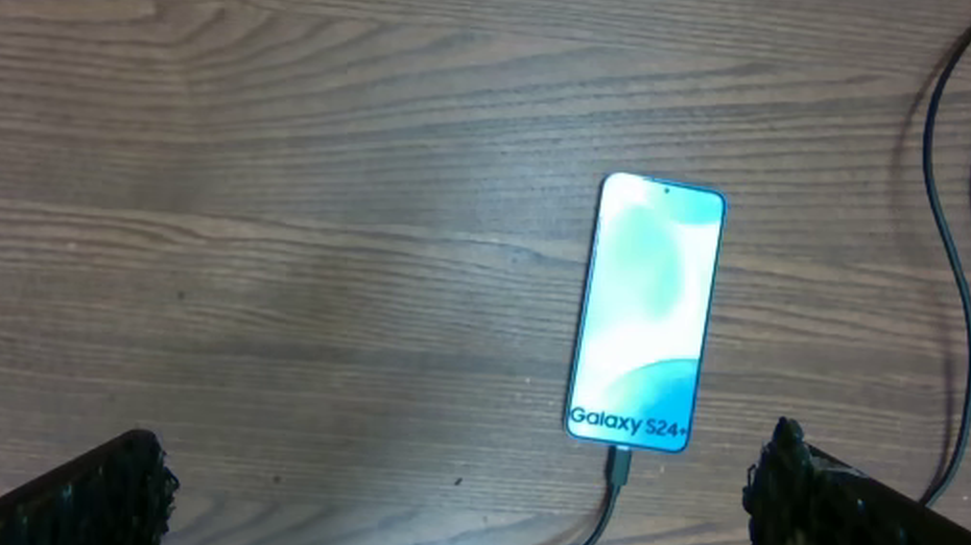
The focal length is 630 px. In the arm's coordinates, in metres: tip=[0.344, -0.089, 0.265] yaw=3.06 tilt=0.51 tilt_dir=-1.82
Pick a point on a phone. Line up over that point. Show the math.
Phone: pixel (630, 409)
Spot straight below the gripper: (427, 329)
Gap right in the picture ≈ 0.119 m
Gap up in the picture ≈ -0.046 m
Picture right, in the arm's axes = (cos(yaw), sin(yaw)) = (cos(3.06), sin(3.06)) = (-0.997, 0.082)
Picture up, in the arm's axes = (-sin(yaw), cos(yaw)) = (-0.082, -0.997)
Move = gap right × picture right + gap up × picture up = 0.119 × (-0.997, 0.082) + (-0.046) × (-0.082, -0.997) = (-0.115, 0.056) m
New position = tip + move = (0.344, -0.089) + (-0.115, 0.056) = (0.229, -0.033) m
Length of the move = √((-0.115)² + 0.056²) = 0.128 m
Lined up before the move (within 0.02 m)? 0.128 ≥ 0.02, so no
